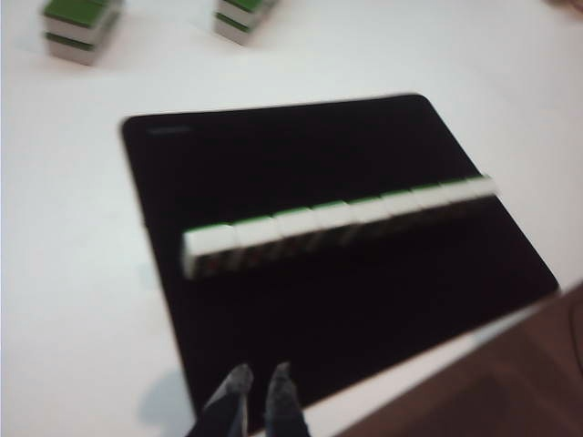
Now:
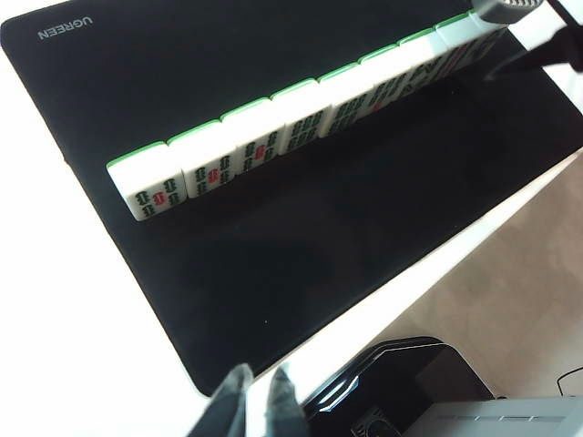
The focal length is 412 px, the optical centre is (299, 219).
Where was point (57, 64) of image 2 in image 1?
[157, 153]
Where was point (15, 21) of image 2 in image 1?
[137, 118]
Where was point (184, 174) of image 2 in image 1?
[240, 249]
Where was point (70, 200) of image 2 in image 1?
[140, 253]
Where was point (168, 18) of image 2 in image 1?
[244, 139]
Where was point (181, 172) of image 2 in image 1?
[237, 247]
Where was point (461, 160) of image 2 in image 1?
[451, 289]
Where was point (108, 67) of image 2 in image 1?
[193, 163]
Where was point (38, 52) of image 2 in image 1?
[145, 142]
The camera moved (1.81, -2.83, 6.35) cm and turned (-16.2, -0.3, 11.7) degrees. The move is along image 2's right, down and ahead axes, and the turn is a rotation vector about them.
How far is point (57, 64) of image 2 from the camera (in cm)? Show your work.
In image 1: (157, 153)
Lens distortion: small
Without the rotation = (157, 153) rotated by (16.2, 0.3, -11.7) degrees = (124, 59)
Parallax in x = 124 - 57 = 67 px
Pixels from centre = 124 - 299 = -175 px
Depth = (focal length × move right - pixels from centre × move ahead) / parallax = (412 × 1.81 - (-175) × 6.35) / 67 = (745.72 - (-1111.25)) / 67 = 1856.97 / 67 = 27.7 cm
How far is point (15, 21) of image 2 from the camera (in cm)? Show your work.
In image 1: (137, 118)
Lens distortion: small
Without the rotation = (137, 118) rotated by (16.2, 0.3, -11.7) degrees = (91, 24)
Parallax in x = 91 - 15 = 76 px
Pixels from centre = 91 - 299 = -208 px
Depth = (focal length × move right - pixels from centre × move ahead) / parallax = (412 × 1.81 - (-208) × 6.35) / 76 = (745.72 - (-1320.8)) / 76 = 2066.52 / 76 = 27.2 cm
